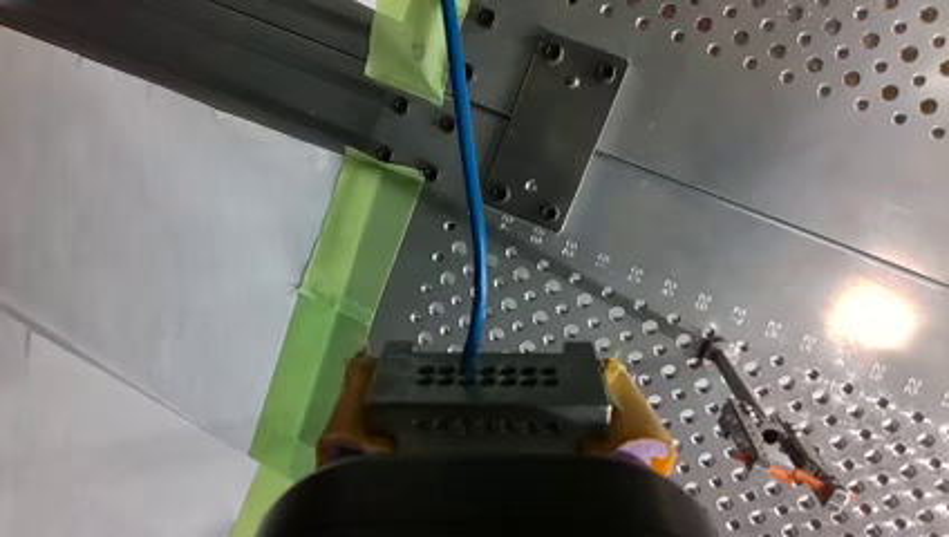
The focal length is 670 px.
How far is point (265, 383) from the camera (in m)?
0.44
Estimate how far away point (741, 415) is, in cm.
26.9
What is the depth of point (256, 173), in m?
0.42
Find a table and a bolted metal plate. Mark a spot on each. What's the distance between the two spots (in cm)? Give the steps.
Table: pixel (784, 110), depth ≈ 35.7 cm
Bolted metal plate: pixel (553, 135), depth ≈ 37.6 cm
Gap across the image ≈ 11.9 cm
Depth gap = 37.6 - 35.7 = 1.9 cm
Distance = sqrt(gap across the image^2 + depth gap^2) = sqrt(11.9^2 + 1.9^2) = 12.1 cm
